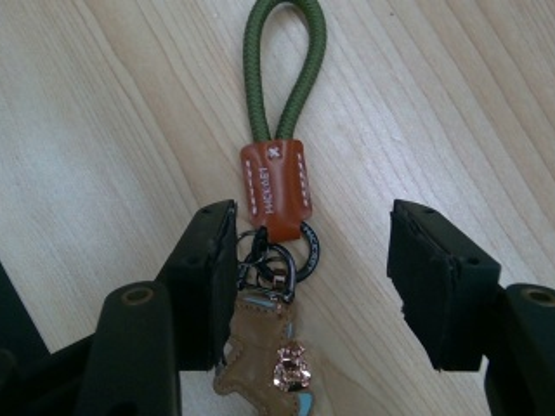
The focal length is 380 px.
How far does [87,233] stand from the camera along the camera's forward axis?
163 millimetres

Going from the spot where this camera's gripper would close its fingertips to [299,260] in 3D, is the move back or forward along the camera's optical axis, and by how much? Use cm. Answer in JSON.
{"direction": "forward", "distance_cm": 4.6}

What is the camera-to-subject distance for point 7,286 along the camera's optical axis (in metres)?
0.165

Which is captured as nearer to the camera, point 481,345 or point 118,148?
point 481,345

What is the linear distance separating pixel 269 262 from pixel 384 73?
93mm

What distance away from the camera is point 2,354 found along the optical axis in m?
0.055

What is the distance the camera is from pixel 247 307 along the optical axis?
154 mm

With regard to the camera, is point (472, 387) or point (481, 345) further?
point (472, 387)

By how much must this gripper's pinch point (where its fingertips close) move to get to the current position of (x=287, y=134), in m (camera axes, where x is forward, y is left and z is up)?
(0.038, 0.006, 0.036)

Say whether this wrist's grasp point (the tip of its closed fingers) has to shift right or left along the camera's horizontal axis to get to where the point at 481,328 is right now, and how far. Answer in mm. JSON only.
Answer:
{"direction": "right", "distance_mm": 29}

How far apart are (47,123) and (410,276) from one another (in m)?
0.161

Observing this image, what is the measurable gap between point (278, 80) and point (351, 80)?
0.031m

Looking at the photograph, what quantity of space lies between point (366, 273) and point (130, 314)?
0.113 meters

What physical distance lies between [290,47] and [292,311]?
0.110 meters

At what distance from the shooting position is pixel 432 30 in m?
0.157

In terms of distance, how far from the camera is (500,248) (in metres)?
0.154

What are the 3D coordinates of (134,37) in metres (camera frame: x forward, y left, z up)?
(0.163, 0.062, 0.074)

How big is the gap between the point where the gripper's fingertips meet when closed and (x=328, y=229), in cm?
4.7

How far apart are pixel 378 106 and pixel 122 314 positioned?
13.1 cm

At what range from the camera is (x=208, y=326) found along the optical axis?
74 mm

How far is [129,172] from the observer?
163mm

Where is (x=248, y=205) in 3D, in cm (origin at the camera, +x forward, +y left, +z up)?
(15.1, 1.1, 0.1)

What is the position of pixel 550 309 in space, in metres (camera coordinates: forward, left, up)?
(0.062, -0.046, -0.017)

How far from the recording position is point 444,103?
0.512ft

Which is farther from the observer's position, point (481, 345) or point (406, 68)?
point (406, 68)
